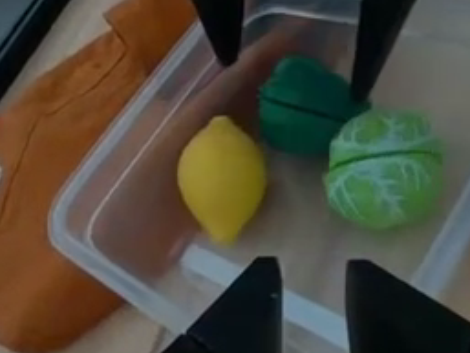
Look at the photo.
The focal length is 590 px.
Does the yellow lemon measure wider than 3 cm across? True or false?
True.
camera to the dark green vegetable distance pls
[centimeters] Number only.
27.7
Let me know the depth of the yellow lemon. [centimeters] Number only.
27.9
